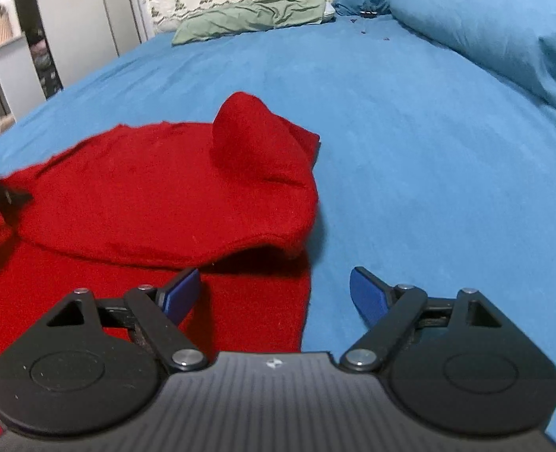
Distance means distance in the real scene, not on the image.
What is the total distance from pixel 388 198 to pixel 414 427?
0.546ft

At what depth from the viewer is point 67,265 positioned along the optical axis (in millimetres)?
177

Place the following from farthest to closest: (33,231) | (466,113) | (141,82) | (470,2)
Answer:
(141,82), (470,2), (466,113), (33,231)

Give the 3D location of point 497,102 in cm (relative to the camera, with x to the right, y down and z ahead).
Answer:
(28.0, -14.9, 27.5)

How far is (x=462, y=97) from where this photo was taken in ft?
0.963

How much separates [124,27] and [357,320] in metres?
1.864

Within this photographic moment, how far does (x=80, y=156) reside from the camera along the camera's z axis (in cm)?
31.5

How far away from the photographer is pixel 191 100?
15.49 inches

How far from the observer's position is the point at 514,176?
181mm

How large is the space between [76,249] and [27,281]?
51 millimetres

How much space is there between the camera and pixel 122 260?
0.177 metres

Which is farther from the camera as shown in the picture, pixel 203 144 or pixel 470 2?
pixel 470 2

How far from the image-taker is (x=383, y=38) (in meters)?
0.601

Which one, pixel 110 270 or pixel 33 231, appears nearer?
pixel 110 270

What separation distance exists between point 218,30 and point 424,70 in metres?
0.820

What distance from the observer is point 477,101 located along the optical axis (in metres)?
0.280

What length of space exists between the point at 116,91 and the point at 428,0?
2.549 feet

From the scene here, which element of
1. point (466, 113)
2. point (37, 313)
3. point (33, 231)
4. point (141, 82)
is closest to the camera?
point (37, 313)

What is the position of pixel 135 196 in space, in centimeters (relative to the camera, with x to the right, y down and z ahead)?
(-11.8, -2.3, 22.6)

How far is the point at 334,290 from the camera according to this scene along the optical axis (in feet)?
0.479

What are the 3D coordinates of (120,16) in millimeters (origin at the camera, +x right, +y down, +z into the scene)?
(-900, -1167, 1187)

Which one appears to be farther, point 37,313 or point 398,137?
point 398,137

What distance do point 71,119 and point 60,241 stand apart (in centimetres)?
41.6
